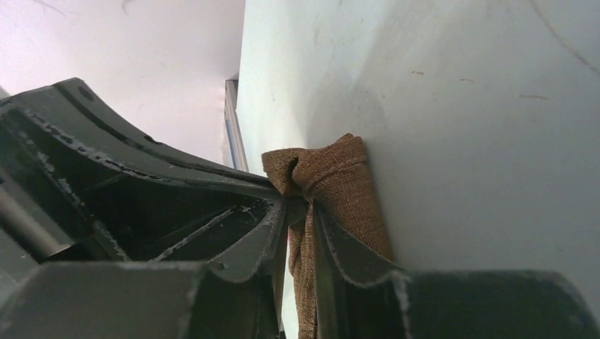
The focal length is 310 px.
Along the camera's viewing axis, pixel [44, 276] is 3.2 cm out.
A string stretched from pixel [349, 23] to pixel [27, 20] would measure 41.7 cm.
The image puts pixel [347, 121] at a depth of 13.2 cm.
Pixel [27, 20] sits 34.7 cm from the camera.
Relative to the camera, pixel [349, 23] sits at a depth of 12.2 cm.
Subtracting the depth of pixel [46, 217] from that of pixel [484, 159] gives -2.8 cm.
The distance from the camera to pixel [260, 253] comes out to 8.2 cm.
